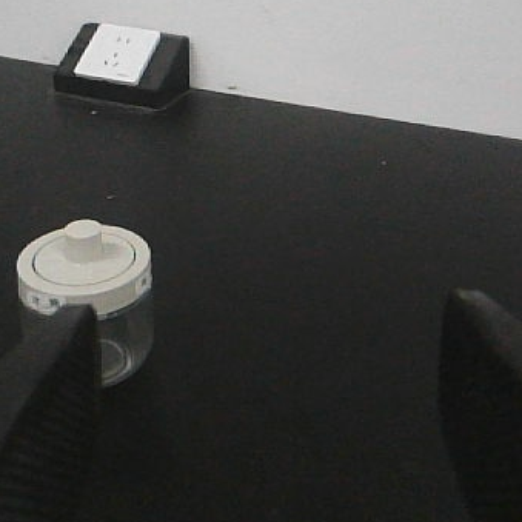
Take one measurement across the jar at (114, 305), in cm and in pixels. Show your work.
Actual size ~ 9.8 cm
Edge pixels: (46, 234), (152, 344)
Size in pixels = sqrt((152 - 46)**2 + (344 - 234)**2) = 153 px
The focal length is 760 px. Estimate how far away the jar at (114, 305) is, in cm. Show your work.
Distance from the camera = focal length * actual size / size in pixels = 760 * 9.8 / 153 = 48.7 cm
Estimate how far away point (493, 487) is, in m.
0.099
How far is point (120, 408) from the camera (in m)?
0.472
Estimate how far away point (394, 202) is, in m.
0.729
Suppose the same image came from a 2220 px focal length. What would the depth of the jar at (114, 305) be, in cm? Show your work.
Distance from the camera = focal length * actual size / size in pixels = 2220 * 9.8 / 153 = 142.2 cm
